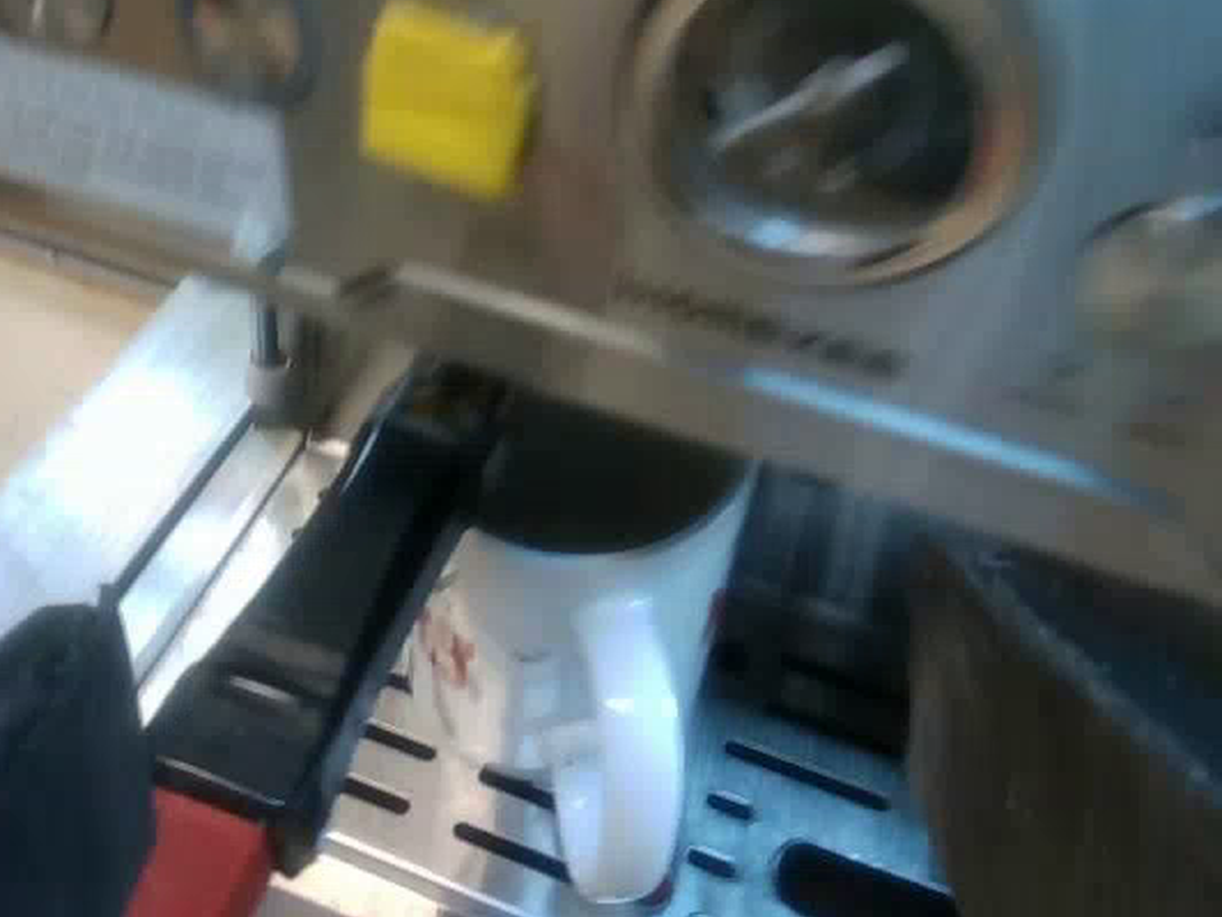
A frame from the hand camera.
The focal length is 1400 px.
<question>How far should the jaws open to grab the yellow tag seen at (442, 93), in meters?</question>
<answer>0.021 m</answer>
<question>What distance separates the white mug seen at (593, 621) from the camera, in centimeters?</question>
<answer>27.9 cm</answer>
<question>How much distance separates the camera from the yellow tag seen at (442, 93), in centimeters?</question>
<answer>16.5 cm</answer>
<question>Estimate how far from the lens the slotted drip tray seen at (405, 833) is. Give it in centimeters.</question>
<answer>33.9 cm</answer>
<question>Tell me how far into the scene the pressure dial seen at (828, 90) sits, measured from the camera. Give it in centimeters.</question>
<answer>15.1 cm</answer>
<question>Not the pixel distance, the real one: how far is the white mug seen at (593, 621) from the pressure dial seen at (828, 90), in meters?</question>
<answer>0.150 m</answer>
